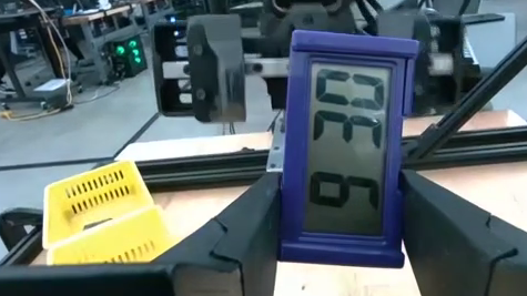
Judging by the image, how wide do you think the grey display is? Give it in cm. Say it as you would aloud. Two centimetres
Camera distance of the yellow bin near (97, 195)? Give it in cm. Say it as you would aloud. Fifty-one centimetres
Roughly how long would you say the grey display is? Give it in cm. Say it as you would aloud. Four centimetres
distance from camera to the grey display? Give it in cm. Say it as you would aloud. Nine centimetres
